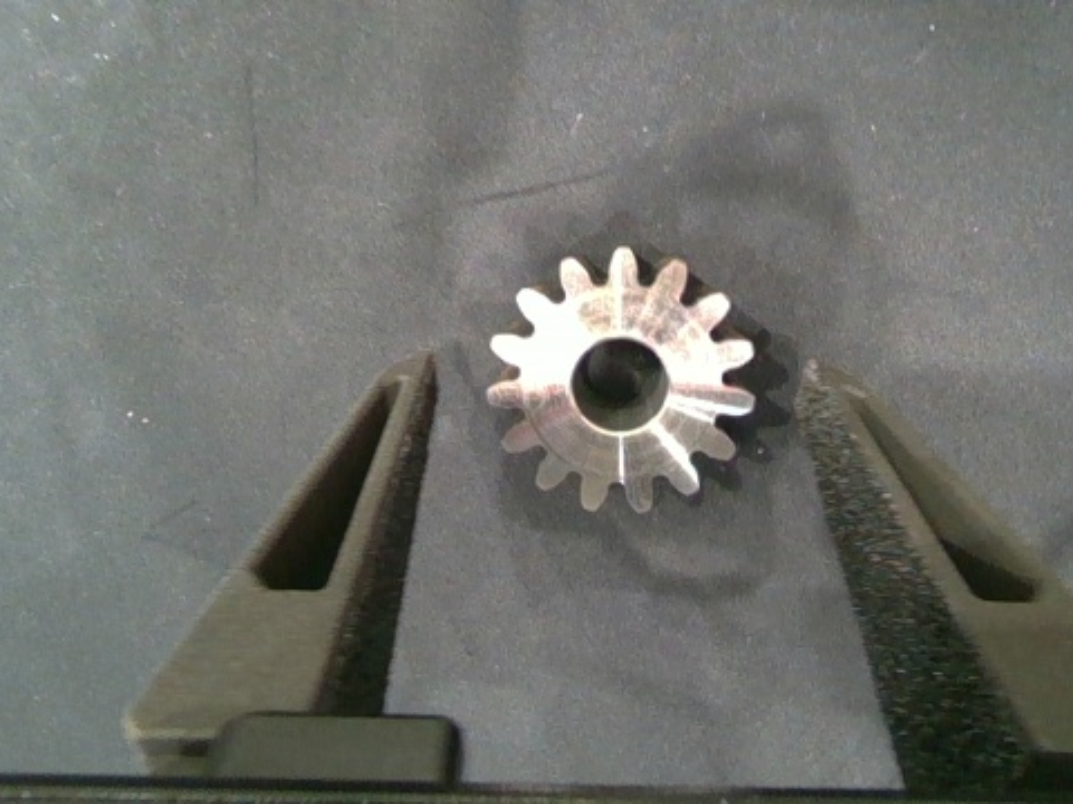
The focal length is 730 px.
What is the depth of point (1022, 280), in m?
0.130
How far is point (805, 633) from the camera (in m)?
0.148
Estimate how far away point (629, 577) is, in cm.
14.8
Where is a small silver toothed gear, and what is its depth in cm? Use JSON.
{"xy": [629, 438], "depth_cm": 11.3}
